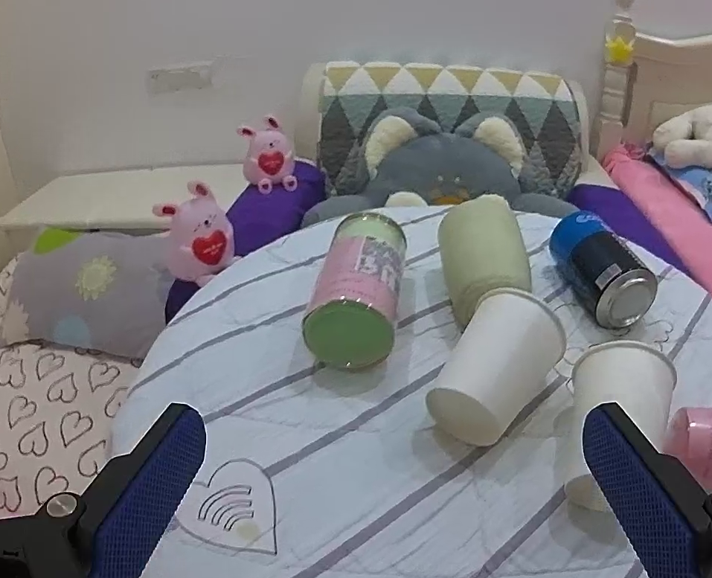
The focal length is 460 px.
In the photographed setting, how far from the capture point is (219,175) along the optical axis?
4.348ft

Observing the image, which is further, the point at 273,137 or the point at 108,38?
the point at 108,38

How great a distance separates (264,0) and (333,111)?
42.3 cm

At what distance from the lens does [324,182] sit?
109.9 cm

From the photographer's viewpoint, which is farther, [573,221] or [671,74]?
[671,74]

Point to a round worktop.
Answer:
[401, 567]

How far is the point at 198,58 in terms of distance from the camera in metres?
1.21

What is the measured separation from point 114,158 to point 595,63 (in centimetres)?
159.1

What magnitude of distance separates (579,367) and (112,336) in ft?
3.20

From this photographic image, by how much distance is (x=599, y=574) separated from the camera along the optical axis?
0.621 ft

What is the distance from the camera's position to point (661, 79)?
1.00 metres

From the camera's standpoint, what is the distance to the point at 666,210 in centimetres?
86.8

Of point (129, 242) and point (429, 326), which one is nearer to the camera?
point (429, 326)

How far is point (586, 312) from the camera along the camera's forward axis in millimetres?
379

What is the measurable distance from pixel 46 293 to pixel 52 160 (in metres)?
0.82

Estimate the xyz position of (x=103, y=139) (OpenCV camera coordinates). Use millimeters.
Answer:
(-908, -519, 1401)

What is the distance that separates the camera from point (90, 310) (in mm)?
956

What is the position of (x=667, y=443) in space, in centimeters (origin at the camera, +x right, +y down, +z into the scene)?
(18.7, 9.7, 22.2)
